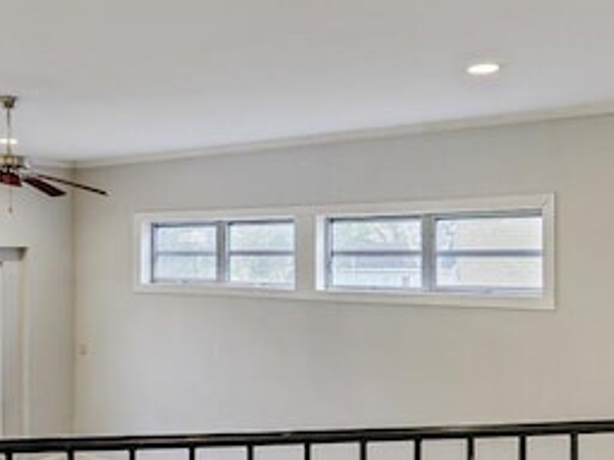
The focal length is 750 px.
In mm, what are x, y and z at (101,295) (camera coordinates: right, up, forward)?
(-1959, -630, 6927)

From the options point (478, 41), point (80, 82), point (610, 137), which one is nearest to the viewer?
point (478, 41)

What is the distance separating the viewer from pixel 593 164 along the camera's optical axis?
15.2ft

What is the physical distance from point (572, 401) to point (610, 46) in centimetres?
226

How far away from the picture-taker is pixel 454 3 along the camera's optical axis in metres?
2.74

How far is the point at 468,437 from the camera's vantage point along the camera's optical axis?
5.81ft

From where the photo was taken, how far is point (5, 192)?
254 inches

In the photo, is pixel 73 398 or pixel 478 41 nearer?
pixel 478 41

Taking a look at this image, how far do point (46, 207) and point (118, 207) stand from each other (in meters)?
0.71

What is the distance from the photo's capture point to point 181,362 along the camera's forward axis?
20.8 ft

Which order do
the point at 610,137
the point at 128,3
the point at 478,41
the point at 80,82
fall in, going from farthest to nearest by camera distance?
the point at 610,137
the point at 80,82
the point at 478,41
the point at 128,3

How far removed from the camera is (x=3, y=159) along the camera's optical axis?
3974mm

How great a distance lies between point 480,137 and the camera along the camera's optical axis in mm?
5028

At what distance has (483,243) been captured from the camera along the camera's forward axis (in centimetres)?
508

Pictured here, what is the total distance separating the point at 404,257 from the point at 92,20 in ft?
10.2

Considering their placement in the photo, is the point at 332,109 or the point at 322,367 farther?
the point at 322,367

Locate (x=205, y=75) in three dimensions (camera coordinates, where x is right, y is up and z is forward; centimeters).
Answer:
(-52, 78, 375)

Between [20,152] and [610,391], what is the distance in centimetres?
488

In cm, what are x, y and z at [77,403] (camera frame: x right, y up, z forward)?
(-225, -170, 708)

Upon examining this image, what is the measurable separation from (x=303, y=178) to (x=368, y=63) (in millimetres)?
2279

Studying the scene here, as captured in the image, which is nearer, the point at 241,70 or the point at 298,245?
the point at 241,70

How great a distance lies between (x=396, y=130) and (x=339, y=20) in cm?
246

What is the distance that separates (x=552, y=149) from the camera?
188 inches
